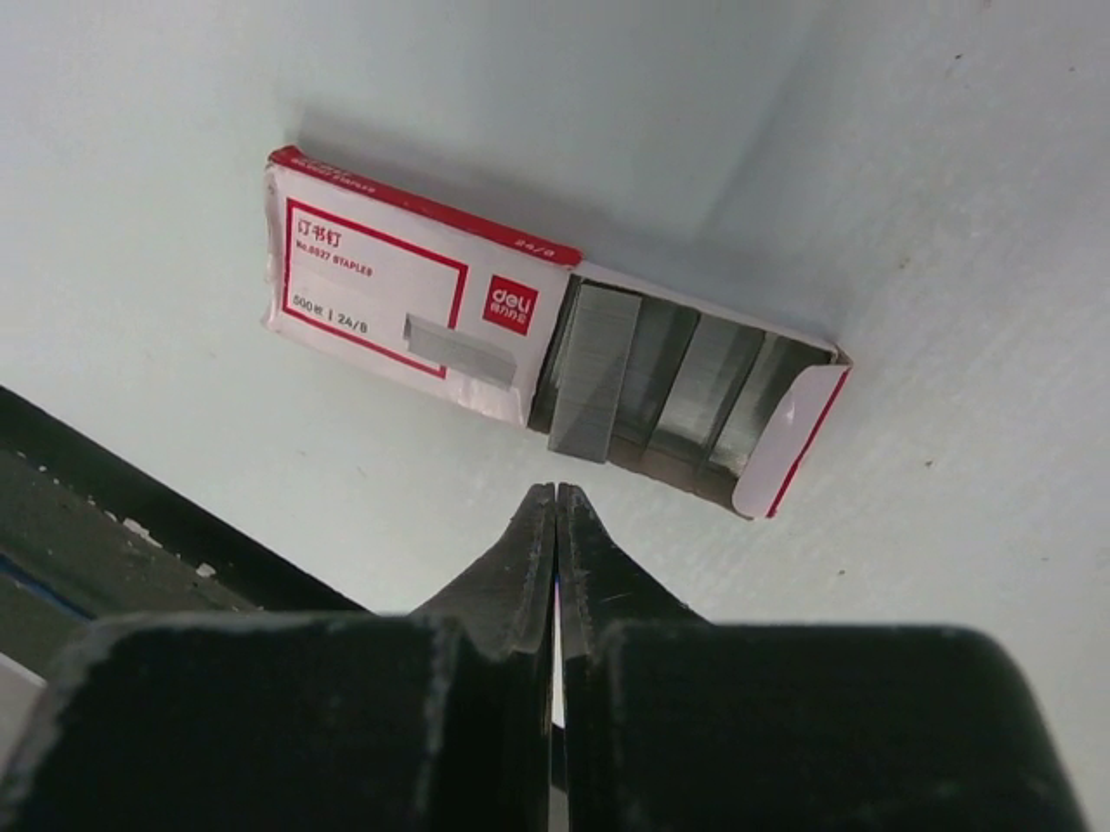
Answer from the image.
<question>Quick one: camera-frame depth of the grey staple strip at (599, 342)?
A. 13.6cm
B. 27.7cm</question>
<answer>A</answer>
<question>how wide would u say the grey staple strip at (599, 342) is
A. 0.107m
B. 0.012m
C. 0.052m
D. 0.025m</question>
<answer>B</answer>
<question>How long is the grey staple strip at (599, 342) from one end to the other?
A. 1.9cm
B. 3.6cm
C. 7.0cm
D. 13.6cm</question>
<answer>B</answer>
